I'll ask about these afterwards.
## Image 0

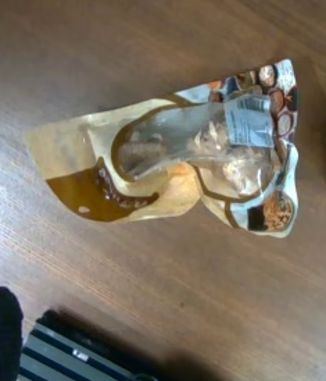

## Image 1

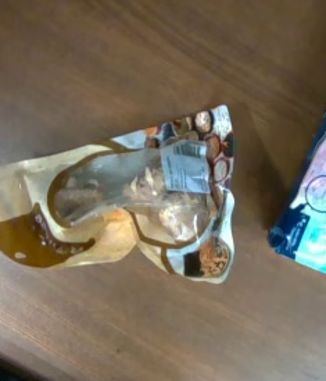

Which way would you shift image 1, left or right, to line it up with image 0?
right
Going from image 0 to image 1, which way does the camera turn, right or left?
right
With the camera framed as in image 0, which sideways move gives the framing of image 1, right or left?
right
